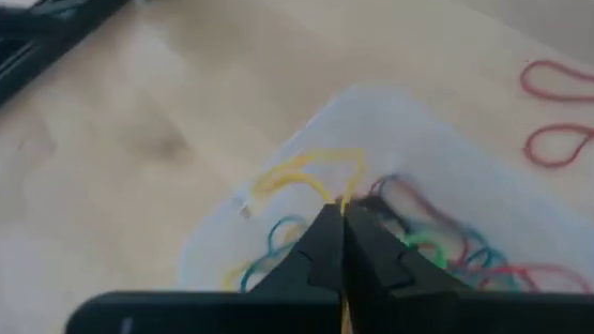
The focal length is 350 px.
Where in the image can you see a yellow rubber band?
(308,177)

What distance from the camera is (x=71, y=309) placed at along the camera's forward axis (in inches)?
10.08

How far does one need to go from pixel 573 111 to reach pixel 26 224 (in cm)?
42.6

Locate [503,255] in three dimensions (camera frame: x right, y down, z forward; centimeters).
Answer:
(12.1, 5.2, 20.0)

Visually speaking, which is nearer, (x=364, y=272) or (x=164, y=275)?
(x=364, y=272)

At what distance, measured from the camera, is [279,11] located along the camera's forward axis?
32.3cm

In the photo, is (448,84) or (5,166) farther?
(5,166)

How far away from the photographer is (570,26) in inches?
9.66

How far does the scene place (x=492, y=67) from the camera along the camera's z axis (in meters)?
0.248

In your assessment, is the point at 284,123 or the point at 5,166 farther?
the point at 5,166

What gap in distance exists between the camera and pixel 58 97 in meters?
0.353

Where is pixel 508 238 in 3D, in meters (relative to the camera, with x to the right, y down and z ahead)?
(0.126, 0.042, 0.203)

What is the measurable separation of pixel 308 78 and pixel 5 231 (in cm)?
28.8

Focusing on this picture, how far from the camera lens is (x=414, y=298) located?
5.5 centimetres

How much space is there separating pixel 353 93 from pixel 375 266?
0.711 ft

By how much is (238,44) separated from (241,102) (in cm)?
6.4

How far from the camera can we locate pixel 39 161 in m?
0.324

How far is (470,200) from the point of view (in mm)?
217
